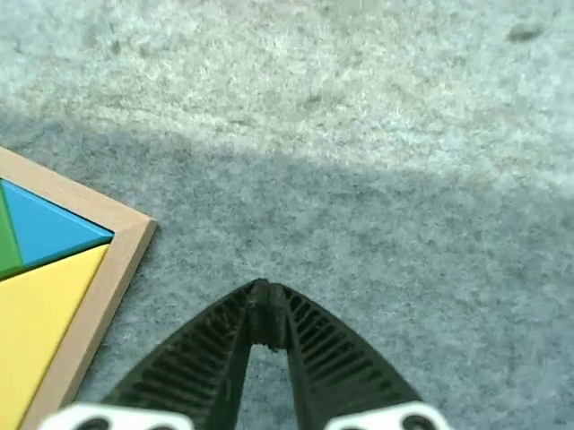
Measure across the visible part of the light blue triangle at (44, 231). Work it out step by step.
Physical size: about 2.4 cm
Endpoints: (27, 267), (57, 206)
Size in the image = sqrt((57 - 27)^2 + (267 - 206)^2) = 68 px
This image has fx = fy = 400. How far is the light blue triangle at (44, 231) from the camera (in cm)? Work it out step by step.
Depth = focal length * physical size / size in the image = 400 * 2.4 / 68 = 14.1 cm
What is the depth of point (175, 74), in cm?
16.1
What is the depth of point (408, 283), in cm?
15.1
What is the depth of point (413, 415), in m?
0.073
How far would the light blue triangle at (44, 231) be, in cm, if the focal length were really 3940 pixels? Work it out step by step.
Depth = focal length * physical size / size in the image = 3940 * 2.4 / 68 = 139.1 cm
